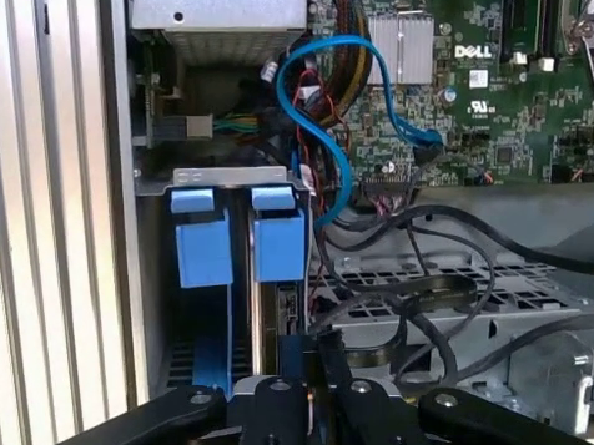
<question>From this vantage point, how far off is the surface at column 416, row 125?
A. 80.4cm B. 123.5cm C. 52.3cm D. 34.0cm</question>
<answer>D. 34.0cm</answer>
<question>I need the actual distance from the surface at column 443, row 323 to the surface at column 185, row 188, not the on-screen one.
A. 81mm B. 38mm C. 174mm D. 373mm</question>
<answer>C. 174mm</answer>
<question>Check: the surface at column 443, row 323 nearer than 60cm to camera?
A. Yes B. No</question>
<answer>A. Yes</answer>
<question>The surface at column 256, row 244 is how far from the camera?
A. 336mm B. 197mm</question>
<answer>B. 197mm</answer>
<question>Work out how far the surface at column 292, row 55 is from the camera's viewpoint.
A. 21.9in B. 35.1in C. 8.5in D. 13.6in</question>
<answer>C. 8.5in</answer>
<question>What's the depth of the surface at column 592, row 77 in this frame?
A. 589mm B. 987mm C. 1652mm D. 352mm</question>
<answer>D. 352mm</answer>
